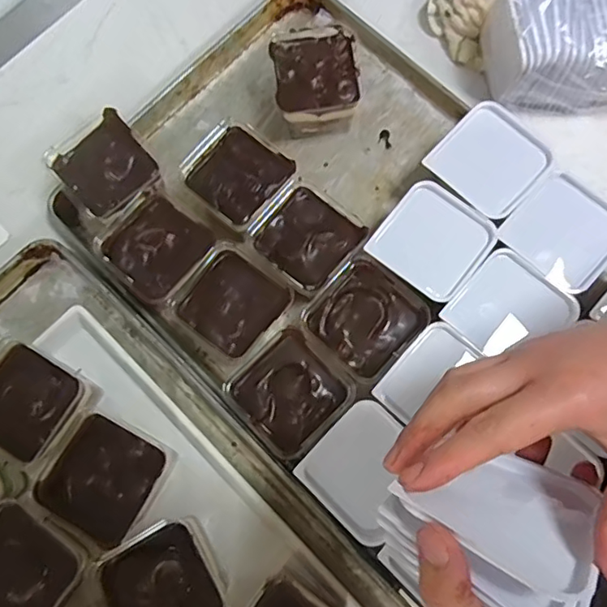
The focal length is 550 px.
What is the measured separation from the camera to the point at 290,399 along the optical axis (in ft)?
1.639

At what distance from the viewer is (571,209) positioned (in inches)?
20.25

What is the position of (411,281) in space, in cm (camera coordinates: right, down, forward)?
(10.0, -2.1, 50.6)

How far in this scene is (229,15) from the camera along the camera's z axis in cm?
66.6

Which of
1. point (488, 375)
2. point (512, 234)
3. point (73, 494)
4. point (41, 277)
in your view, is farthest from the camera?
point (41, 277)

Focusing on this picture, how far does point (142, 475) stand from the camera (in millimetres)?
459

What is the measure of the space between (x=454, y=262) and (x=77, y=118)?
47.0 centimetres

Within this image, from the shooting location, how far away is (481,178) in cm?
52.5

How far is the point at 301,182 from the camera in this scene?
1.766ft

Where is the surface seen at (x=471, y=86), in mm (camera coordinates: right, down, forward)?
(195, -251, 632)

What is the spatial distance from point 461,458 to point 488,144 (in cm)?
36.7

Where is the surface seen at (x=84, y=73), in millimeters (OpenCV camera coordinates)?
(-261, -275, 652)

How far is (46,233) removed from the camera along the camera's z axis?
2.020 ft

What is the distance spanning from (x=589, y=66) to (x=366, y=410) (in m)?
0.399

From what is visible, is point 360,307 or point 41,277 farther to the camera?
point 41,277

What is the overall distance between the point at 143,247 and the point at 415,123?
1.093 ft

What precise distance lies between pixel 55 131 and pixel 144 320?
0.885 feet

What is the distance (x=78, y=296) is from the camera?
22.31 inches

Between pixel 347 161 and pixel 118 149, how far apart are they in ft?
0.808

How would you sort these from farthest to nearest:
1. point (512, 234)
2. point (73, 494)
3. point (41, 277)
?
1. point (41, 277)
2. point (512, 234)
3. point (73, 494)

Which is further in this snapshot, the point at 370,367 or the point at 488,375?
the point at 370,367

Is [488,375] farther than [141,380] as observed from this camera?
No

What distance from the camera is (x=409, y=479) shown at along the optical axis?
26.4 centimetres
